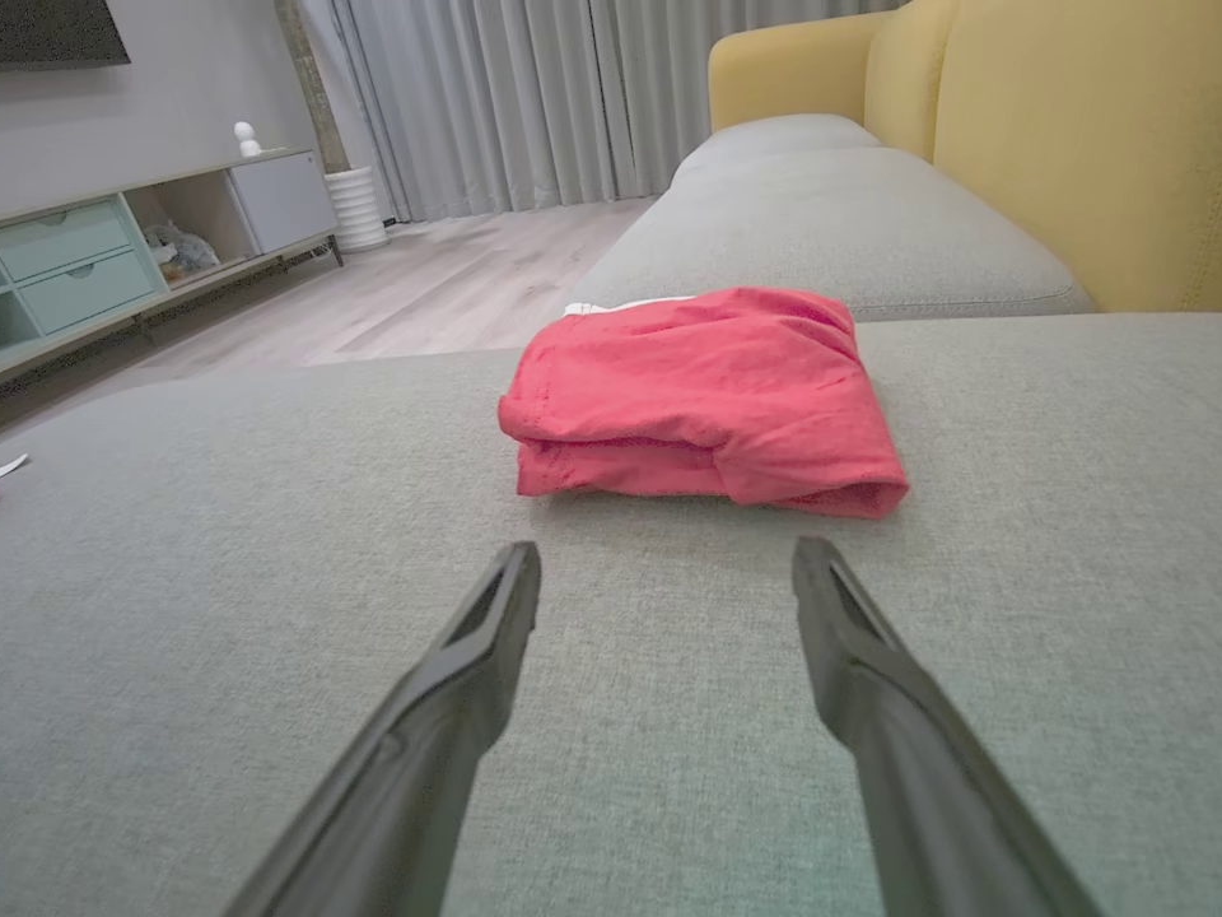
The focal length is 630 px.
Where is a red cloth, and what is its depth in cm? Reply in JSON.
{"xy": [688, 396], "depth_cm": 24.4}
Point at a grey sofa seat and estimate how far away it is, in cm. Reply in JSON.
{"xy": [1162, 568], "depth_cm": 20.4}
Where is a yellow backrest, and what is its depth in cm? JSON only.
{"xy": [1220, 142], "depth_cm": 46.3}
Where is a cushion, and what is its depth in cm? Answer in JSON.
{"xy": [845, 224], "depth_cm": 73.5}
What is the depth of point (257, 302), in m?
2.477
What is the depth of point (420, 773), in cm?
6.8
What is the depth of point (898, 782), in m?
0.071
